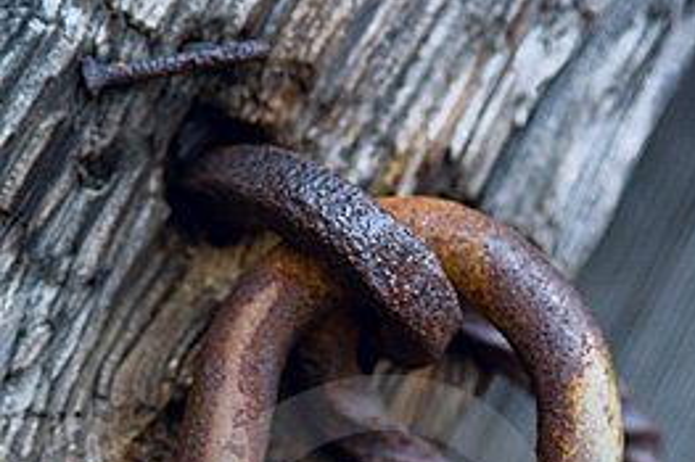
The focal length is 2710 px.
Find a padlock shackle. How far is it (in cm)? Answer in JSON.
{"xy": [484, 286], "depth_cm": 40.6}
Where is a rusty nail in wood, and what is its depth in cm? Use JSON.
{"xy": [170, 64], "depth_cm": 40.7}
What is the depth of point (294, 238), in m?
0.403
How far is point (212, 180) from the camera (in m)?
0.413
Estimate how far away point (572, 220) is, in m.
0.474
